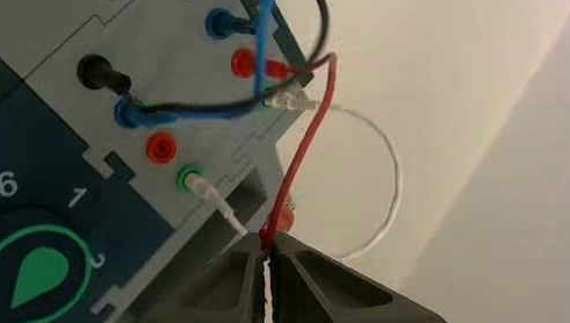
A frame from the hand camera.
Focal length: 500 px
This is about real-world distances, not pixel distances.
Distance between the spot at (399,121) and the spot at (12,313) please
37.6 cm
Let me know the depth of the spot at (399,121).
47.2 cm
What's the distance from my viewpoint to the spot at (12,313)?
17.1 cm
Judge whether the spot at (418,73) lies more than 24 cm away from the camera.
yes
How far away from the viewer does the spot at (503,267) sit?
52.3 cm
